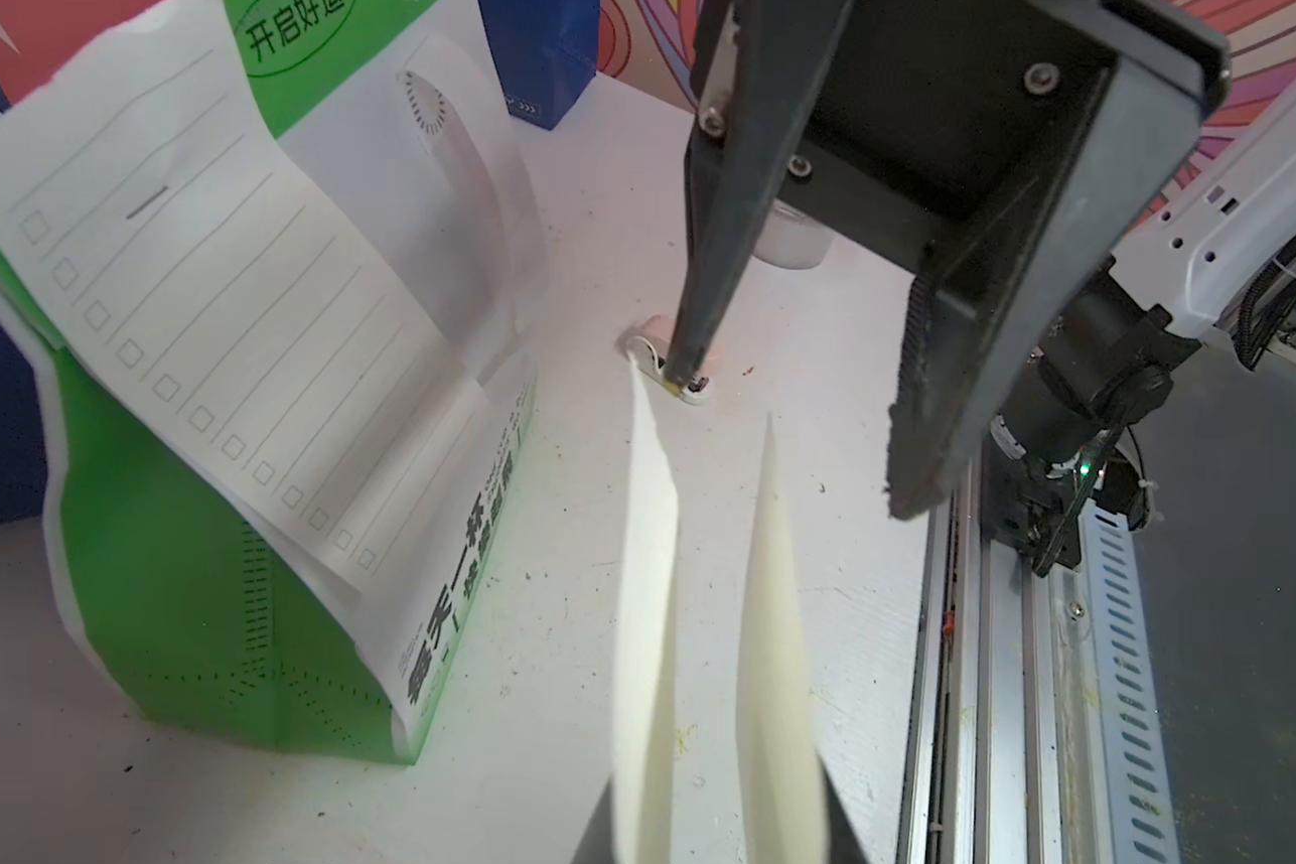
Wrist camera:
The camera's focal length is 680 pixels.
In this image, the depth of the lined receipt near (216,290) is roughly 0.154 meters.
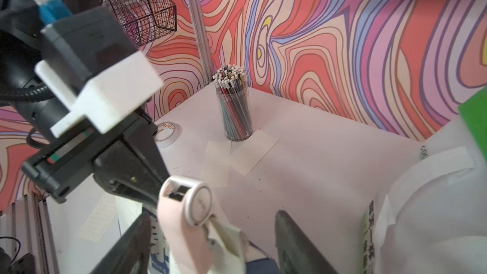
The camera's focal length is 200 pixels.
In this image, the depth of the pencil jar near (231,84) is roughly 0.479 meters.
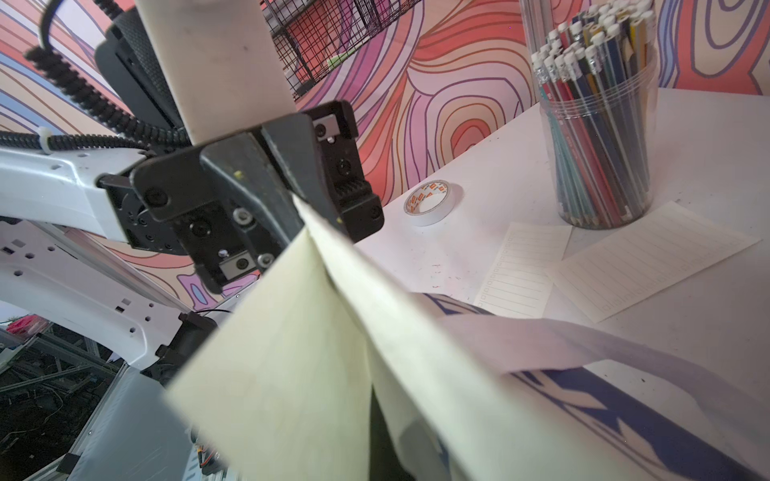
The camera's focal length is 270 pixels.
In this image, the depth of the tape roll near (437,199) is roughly 0.506 meters.
